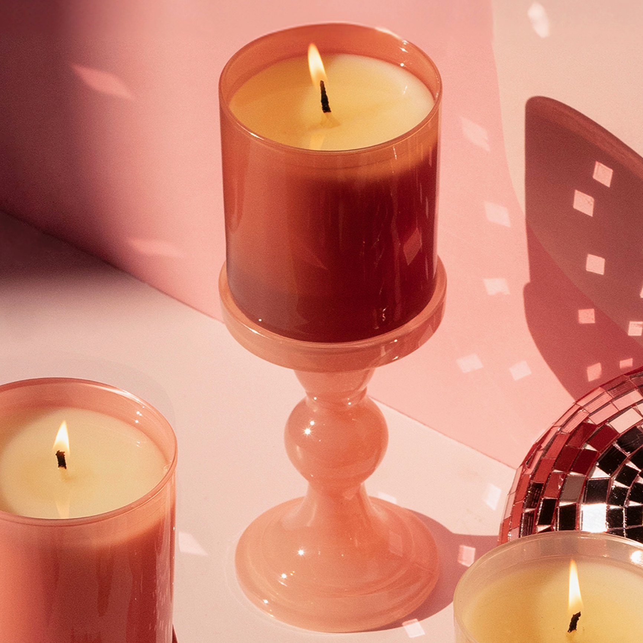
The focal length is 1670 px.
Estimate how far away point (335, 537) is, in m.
0.71
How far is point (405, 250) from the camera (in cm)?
60.5
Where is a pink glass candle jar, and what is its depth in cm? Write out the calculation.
Location: (332, 196)
Edges: (325, 26), (332, 340)
Size in the image = √((332 − 325)² + (340 − 26)²) = 314 px
Physical size ≈ 11.4 cm
Distance = focal length × physical size ÷ size in the image = 1670 × 11.4 ÷ 314 = 60.6 cm
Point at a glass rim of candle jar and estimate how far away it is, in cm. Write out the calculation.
Location: (342, 45)
Edges: (222, 72), (440, 78)
Size in the image = √((440 − 222)² + (78 − 72)²) = 218 px
Physical size ≈ 8.1 cm
Distance = focal length × physical size ÷ size in the image = 1670 × 8.1 ÷ 218 = 62.1 cm
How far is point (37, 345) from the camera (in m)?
0.84
